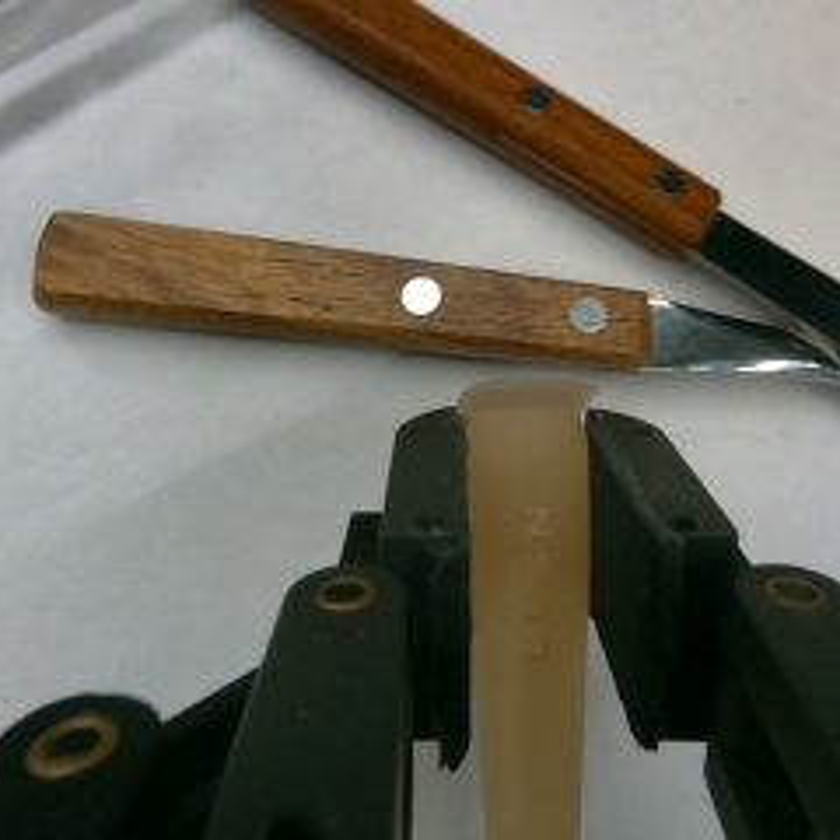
Measure the width of the tan wooden handle at x=124, y=271 from the image. (in millimeters)
Answer: 14 mm
How long is the tan wooden handle at x=124, y=271, as best you can tell in millimeters?
Answer: 97 mm
